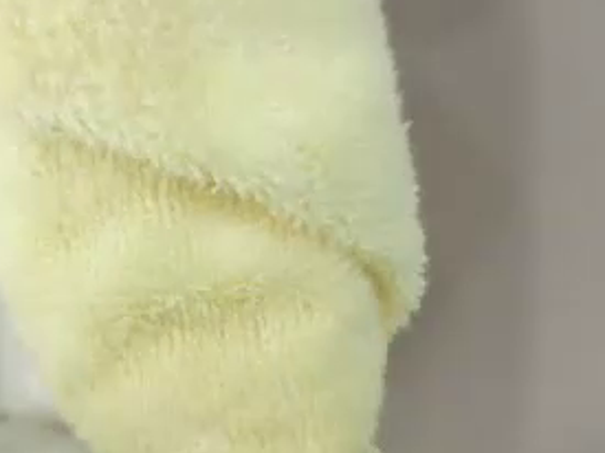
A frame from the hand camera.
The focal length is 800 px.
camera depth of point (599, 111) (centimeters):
34.0
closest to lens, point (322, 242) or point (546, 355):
point (322, 242)
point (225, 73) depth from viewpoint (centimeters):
8.7
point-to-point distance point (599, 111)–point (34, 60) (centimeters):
30.7
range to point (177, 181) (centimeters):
8.8
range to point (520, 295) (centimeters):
36.4
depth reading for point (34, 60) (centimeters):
8.2
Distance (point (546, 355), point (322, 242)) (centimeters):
29.9
